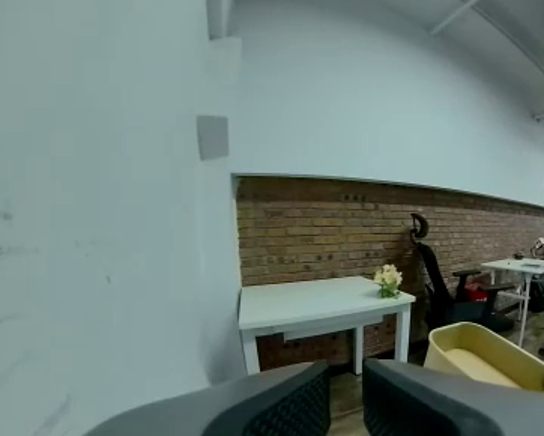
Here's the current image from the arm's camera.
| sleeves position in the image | not in frame |
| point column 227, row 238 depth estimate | 127 cm |
